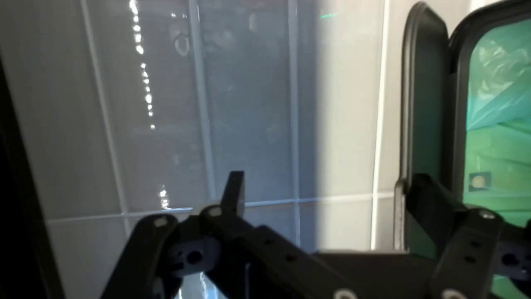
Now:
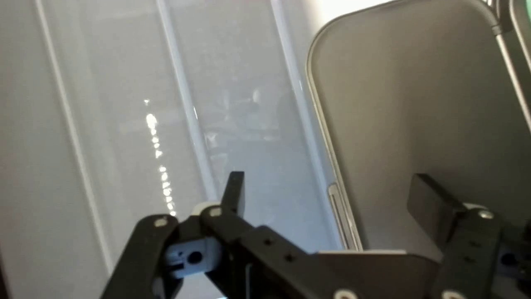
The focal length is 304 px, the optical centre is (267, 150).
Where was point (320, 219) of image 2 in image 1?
[285, 163]
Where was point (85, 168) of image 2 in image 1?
[99, 85]
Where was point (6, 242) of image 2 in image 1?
[28, 134]
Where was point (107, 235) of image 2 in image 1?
[113, 144]
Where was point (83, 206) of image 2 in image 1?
[95, 116]
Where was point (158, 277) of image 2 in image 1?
on the gripper
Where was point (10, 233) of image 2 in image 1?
[32, 127]
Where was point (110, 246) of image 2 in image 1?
[115, 152]
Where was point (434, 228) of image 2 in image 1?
on the gripper
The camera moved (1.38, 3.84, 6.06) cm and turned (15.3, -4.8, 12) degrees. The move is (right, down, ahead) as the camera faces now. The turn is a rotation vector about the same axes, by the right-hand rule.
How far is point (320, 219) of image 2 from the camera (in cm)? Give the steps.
Same point in image 1: (285, 163)
Lens distortion: small
Corrected for the turn = (285, 163) rotated by (-15.3, 4.8, -12) degrees = (323, 240)
Shift in y = 240 - 219 = 21 px
Pixels from centre = 240 - 150 = 90 px
Depth = (focal length * move down - pixels from centre * move ahead) / shift = (304 * 3.84 - 90 * 6.06) / 21 = (1167.36 - 545.4) / 21 = 621.96 / 21 = 29.6 cm
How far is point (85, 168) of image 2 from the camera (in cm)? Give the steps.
Same point in image 1: (99, 85)
Lens distortion: small
Corrected for the turn = (99, 85) rotated by (-15.3, 4.8, -12) degrees = (131, 200)
Shift in x = 131 - 85 = 46 px
Pixels from centre = 131 - 267 = -136 px
Depth = (focal length * move right - pixels from centre * move ahead) / shift = (304 * 1.38 - (-136) * 6.06) / 46 = (419.52 - (-824.16)) / 46 = 1243.68 / 46 = 27.0 cm
